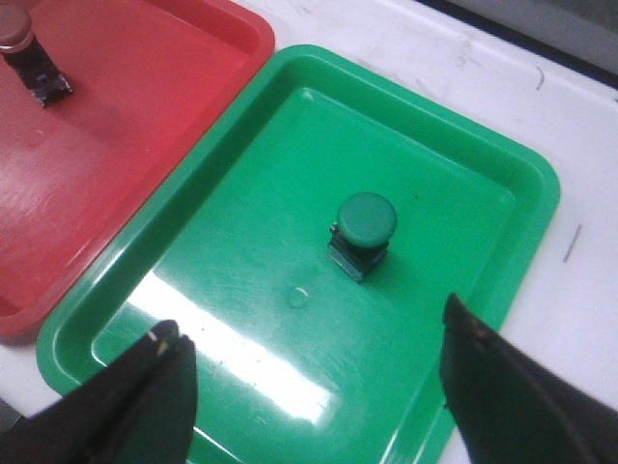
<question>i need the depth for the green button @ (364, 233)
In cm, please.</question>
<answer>29.3</answer>
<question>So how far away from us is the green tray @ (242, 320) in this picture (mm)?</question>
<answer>343</answer>
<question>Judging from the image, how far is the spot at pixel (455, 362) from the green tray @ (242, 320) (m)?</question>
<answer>0.255</answer>
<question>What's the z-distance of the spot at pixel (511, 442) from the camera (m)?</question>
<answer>0.080</answer>
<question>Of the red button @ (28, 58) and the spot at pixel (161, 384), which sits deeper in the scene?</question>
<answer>red button @ (28, 58)</answer>
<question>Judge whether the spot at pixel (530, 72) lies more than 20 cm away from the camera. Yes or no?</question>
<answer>Yes</answer>
